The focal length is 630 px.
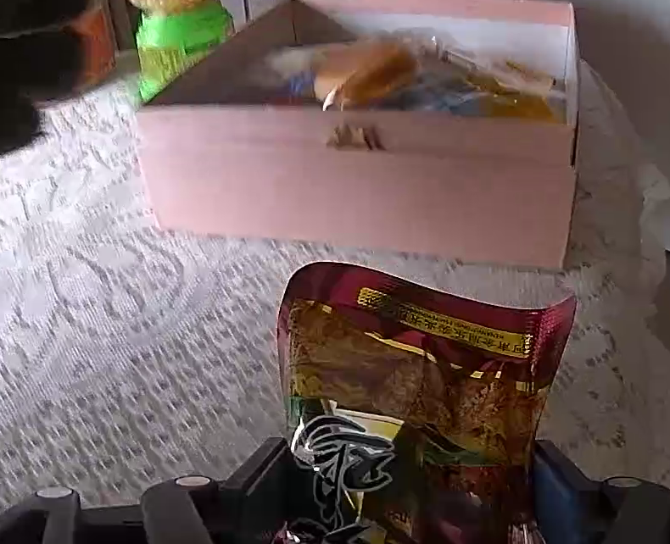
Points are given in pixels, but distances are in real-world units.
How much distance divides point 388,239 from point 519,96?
11.9cm

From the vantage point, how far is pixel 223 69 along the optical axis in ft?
1.122

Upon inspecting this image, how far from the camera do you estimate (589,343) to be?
220 millimetres

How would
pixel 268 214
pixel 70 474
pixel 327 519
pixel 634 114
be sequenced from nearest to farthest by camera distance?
pixel 327 519 < pixel 70 474 < pixel 268 214 < pixel 634 114

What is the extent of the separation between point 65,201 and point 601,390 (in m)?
0.305

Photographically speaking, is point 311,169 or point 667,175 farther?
point 667,175

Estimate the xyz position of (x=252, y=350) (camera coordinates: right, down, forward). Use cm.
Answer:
(-3.2, 3.0, 24.0)

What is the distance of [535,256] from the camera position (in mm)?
252

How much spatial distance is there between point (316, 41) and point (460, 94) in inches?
5.98

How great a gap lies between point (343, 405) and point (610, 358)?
0.438ft

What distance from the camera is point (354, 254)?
0.278 m

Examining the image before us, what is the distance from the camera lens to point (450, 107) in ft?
0.993

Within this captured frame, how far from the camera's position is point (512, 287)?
249 mm

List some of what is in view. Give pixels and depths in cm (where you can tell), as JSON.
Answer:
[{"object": "pink box", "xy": [355, 172], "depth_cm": 25.6}, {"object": "white lace tablecloth", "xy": [16, 341]}, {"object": "red snack bag", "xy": [423, 401], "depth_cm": 12.1}]

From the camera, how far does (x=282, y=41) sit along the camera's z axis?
40.7 cm

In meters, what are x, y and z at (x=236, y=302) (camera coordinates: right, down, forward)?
(-0.041, 0.013, 0.262)

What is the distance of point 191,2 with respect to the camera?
16.52 inches

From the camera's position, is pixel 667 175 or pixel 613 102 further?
pixel 667 175
